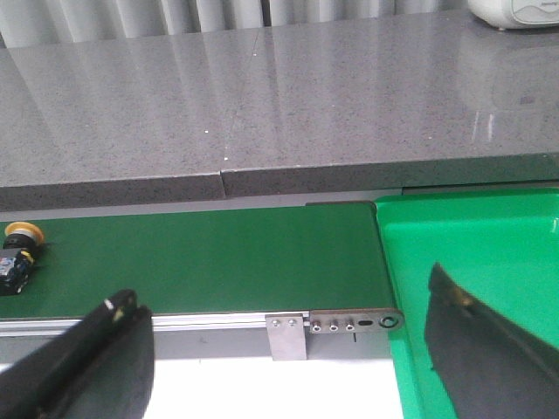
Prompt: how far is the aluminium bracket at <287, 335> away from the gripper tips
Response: ~29 centimetres

